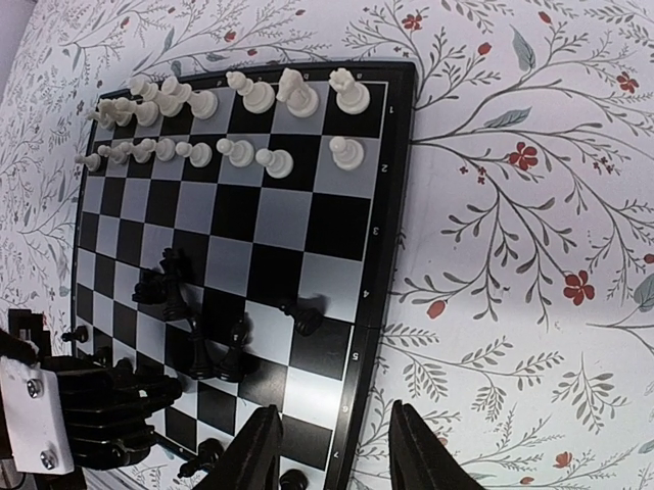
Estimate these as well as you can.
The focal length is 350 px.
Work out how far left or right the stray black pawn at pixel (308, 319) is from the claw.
left by 0.011 metres
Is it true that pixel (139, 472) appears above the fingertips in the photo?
no
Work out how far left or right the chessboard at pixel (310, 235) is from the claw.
left by 0.011 metres
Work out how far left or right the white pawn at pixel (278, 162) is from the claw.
left by 0.027 metres
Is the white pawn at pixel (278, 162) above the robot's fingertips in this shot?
yes
